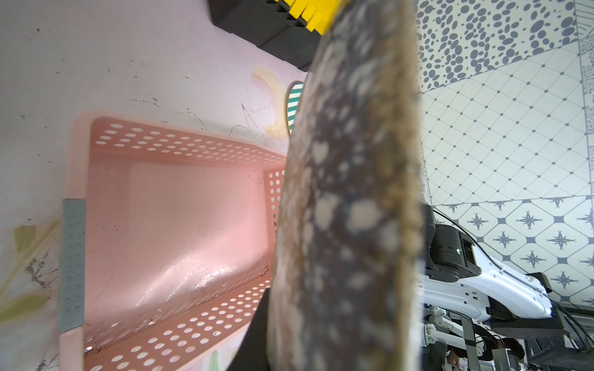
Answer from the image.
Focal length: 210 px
Question: Depth of the spot at (79, 146) from the viewer in metres? Tell me briefly.
Answer: 0.149 metres from the camera.

Question: The spot at (176, 158) is how far from the camera in metres? Tell me briefly.
Answer: Approximately 0.273 metres.

Question: From the camera's point of view, is the spot at (71, 333) or the spot at (147, 327) farther away? Tell me briefly.
Answer: That's the spot at (147, 327).

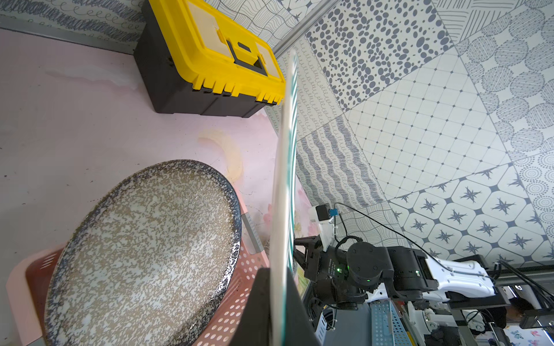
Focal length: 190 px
Question: Depth of the spot at (417, 93) from the viewer in metres? Tell me briefly.
Answer: 0.619 metres from the camera.

Question: The spot at (489, 149) is how far from the camera in metres? Tell me briefly.
Answer: Approximately 0.567 metres.

Question: From the camera's point of view, is the spot at (253, 136) or the spot at (160, 221) farther away? Tell me briefly.
Answer: That's the spot at (253, 136).

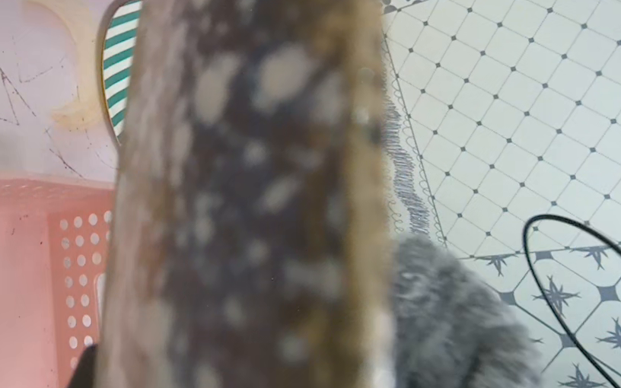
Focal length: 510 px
Question: Depth of the spot at (64, 5) from the viewer in metres? Tell me briefly.
Answer: 0.473 metres from the camera.

Question: The spot at (418, 217) is how far from the camera in metres? Tell me briefly.
Answer: Approximately 0.874 metres.

Question: From the camera's point of view, is the spot at (397, 5) or the spot at (95, 173) farther away? Tell me briefly.
Answer: That's the spot at (397, 5).

